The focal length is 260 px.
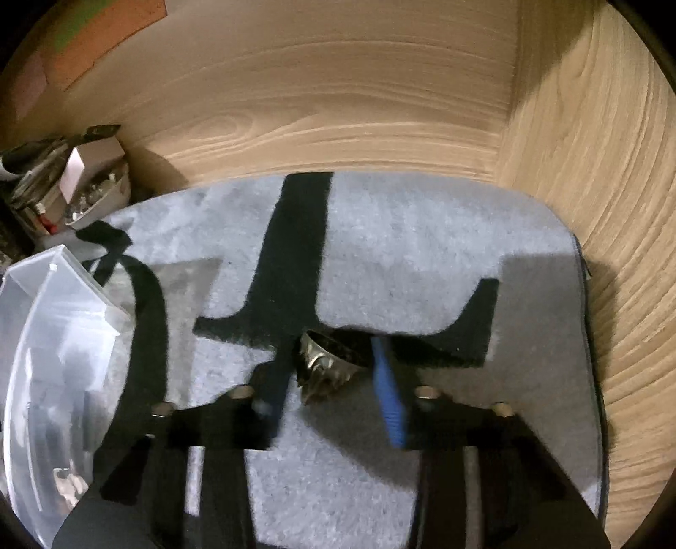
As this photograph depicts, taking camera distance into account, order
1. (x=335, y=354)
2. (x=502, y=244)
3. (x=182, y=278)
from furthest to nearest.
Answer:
(x=182, y=278)
(x=502, y=244)
(x=335, y=354)

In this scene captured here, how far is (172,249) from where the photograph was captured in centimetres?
17.7

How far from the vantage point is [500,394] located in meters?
0.10

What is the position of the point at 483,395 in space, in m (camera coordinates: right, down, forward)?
(0.076, 0.057, 0.102)

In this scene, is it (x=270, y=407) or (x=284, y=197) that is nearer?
(x=270, y=407)

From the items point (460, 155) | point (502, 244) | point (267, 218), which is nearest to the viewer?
point (502, 244)

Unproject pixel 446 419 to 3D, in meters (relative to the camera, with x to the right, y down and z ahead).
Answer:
(0.034, 0.041, 0.063)

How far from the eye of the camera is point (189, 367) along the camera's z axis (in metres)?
0.12

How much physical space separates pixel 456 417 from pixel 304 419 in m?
0.07

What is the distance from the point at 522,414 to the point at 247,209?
0.747 feet

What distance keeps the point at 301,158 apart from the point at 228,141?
0.08 metres

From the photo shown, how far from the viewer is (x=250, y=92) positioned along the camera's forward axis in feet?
0.62

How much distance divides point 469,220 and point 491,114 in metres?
0.14

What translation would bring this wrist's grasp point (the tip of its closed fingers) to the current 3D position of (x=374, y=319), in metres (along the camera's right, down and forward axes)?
(0.022, -0.016, 0.005)

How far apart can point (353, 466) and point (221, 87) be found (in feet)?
0.99

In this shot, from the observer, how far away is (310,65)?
169 millimetres

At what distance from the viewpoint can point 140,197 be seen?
0.26 metres

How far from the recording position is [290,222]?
17.9cm

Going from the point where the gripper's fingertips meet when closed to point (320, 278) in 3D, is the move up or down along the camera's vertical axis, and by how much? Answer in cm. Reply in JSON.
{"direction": "up", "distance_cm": 3.7}

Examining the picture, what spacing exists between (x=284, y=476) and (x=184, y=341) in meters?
0.09

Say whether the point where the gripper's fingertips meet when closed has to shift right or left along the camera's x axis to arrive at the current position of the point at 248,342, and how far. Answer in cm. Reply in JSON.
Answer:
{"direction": "left", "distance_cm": 4.4}

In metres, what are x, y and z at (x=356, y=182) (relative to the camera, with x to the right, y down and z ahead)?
(0.020, -0.074, 0.188)

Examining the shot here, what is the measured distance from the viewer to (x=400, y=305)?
13.7cm

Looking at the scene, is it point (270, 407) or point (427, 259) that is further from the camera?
point (427, 259)

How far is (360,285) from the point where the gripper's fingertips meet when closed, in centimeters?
4.1

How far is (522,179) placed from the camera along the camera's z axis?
170 mm
